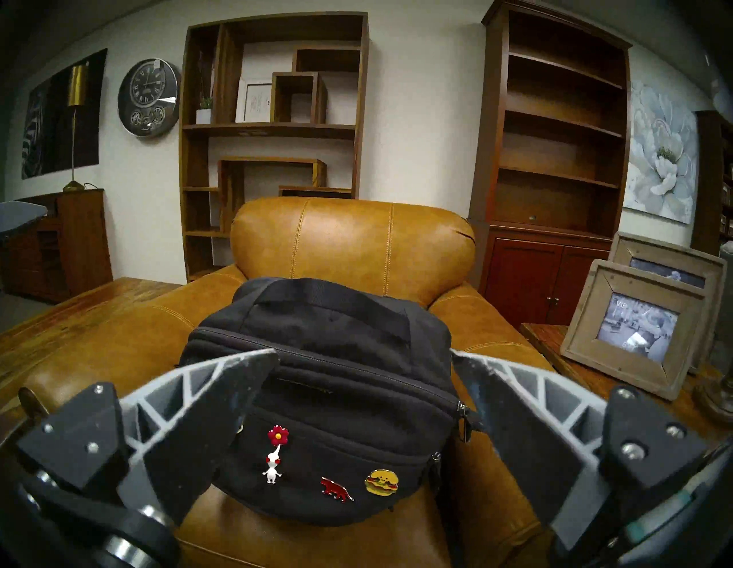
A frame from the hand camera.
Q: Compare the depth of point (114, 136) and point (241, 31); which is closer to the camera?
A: point (241, 31)
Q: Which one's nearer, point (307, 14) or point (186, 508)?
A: point (186, 508)
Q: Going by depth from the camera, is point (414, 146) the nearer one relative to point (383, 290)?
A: no
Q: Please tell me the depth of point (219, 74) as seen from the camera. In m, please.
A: about 1.4m
